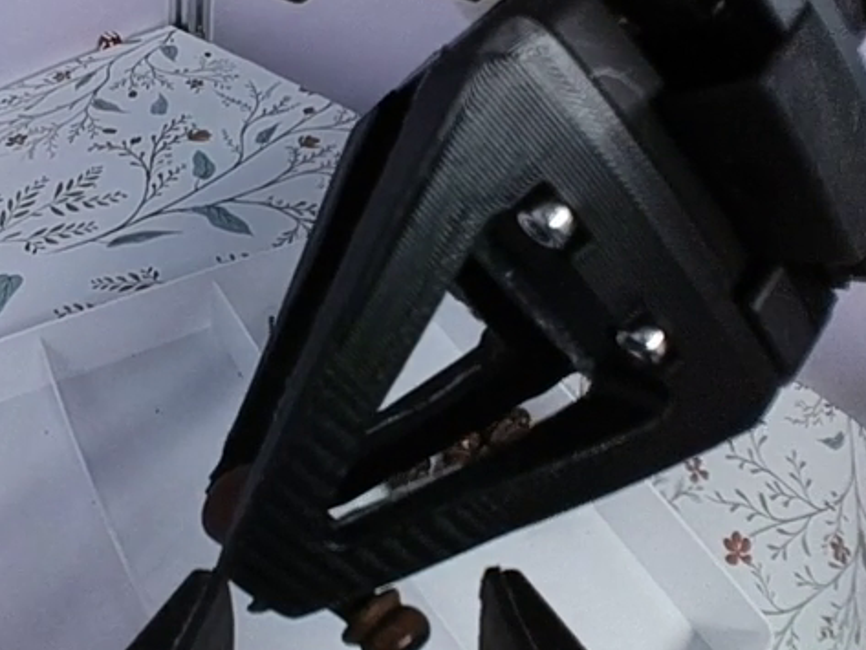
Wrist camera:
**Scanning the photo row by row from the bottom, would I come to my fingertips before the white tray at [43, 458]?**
Yes.

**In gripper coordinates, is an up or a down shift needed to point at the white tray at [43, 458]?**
In the gripper's own frame, the vertical direction toward the white tray at [43, 458] is down.

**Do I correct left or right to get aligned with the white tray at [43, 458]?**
To bring the tool in line with the white tray at [43, 458], nudge it left.

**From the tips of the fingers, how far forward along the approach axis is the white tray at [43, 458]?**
Measured along the approach axis, the fingertips are short of the white tray at [43, 458] by 111 millimeters.

